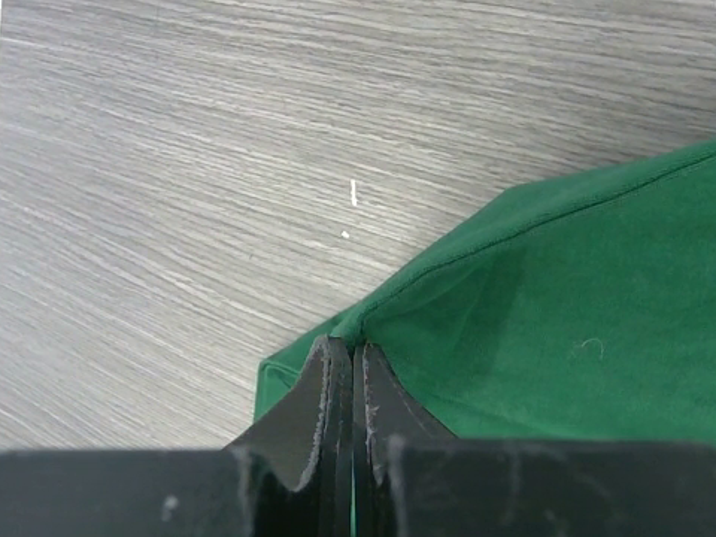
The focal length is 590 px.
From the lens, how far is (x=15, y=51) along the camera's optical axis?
329mm

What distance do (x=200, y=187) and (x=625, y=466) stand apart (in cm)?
26.5

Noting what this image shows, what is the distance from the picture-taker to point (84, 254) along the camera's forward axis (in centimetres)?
31.9

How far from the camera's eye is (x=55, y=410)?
0.344 m

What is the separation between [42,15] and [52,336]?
0.579ft

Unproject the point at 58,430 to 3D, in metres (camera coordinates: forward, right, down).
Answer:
(0.344, -0.178, 0.096)

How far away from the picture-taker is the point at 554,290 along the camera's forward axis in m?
0.204

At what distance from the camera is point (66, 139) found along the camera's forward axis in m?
0.317

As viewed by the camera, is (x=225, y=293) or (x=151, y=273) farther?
(x=151, y=273)

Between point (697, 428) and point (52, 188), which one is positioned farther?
point (52, 188)

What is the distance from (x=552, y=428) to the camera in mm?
210

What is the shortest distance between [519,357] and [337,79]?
131 mm

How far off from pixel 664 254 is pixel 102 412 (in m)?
0.292

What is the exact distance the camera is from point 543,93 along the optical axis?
204 mm

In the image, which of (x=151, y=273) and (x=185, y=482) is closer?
(x=185, y=482)

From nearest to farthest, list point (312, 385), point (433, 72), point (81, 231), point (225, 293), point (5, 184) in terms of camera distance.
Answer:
point (312, 385)
point (433, 72)
point (225, 293)
point (81, 231)
point (5, 184)

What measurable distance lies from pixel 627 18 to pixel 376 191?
0.345ft

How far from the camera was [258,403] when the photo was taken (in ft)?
0.890

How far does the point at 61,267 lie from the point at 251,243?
0.133m

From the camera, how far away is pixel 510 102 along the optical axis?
0.210 metres

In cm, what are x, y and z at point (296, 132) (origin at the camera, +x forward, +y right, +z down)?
(25.1, -2.6, -5.8)

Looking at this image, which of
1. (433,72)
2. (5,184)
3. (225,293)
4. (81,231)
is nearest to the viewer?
(433,72)

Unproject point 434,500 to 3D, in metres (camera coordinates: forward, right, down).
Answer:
(0.034, 0.004, 0.014)
